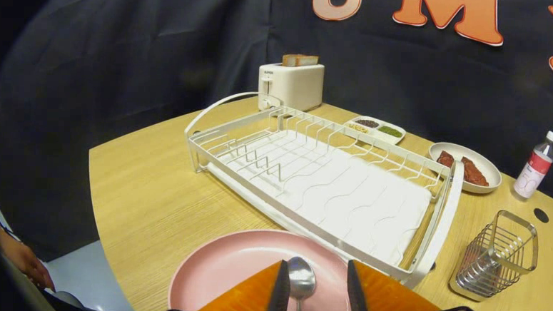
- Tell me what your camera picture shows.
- It shows a wooden table with a white dish rack, a pink plate holding a spoon, a toaster and a few other kitchen items.
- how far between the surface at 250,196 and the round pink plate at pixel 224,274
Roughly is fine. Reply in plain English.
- I'd say 131 millimetres.
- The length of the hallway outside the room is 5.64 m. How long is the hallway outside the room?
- The hallway outside the room is 5.64 m long.
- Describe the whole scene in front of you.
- A white wire dish rack stands in the middle of a light wooden table, with a toaster behind it and a pink plate with a spoon in front. To the right are a wire mesh basket, a bottle and a white dish of reddish-brown food. Dark fabric hangs behind the table, with orange letters on it.
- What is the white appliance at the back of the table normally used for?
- Toasting bread.
